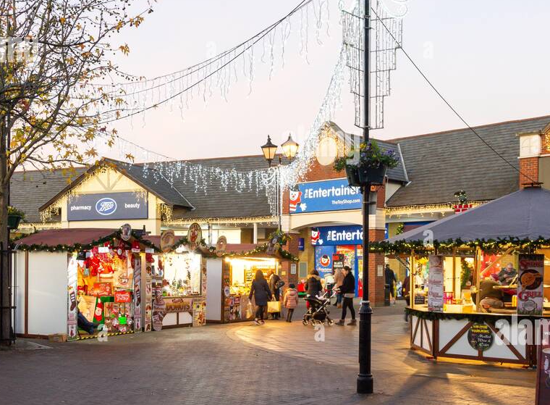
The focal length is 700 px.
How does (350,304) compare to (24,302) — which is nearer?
(24,302)

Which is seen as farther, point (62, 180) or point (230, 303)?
point (62, 180)

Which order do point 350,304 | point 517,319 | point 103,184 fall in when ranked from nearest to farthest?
point 517,319, point 350,304, point 103,184

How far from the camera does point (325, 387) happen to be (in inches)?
430

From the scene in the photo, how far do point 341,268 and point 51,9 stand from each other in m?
11.8

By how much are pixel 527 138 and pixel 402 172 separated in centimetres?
682

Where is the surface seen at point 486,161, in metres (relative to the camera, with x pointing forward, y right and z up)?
(25.90, 7.97, 1.52)

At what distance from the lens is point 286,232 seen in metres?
29.9

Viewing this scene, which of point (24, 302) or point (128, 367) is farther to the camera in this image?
point (24, 302)

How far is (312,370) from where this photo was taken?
12.6 metres

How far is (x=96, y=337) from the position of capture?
59.7ft

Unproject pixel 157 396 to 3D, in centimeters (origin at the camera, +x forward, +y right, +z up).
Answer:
(1032, -168, -278)

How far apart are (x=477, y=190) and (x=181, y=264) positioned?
10880 millimetres

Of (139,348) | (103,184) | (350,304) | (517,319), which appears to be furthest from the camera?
(103,184)

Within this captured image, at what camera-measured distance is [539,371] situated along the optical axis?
8.34 meters

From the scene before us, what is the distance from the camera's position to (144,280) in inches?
779

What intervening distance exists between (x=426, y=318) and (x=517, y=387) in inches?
136

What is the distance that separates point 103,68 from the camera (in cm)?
1688

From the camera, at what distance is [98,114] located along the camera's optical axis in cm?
1710

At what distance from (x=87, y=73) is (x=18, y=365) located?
6625 millimetres

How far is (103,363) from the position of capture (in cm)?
1380

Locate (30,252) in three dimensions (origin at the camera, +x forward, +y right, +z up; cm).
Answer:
(1804, -611, -124)

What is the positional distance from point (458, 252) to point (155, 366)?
6.68 meters
